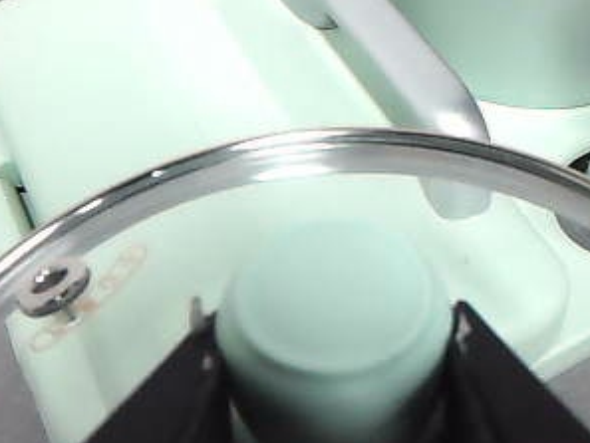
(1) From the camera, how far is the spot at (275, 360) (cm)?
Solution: 10.6
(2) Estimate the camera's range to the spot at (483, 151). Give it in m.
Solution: 0.190
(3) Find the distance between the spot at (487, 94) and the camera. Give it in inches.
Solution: 15.8
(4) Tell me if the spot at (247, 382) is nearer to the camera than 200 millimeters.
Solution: Yes.
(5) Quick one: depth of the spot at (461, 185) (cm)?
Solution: 19.0
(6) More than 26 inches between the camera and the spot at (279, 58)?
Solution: No.
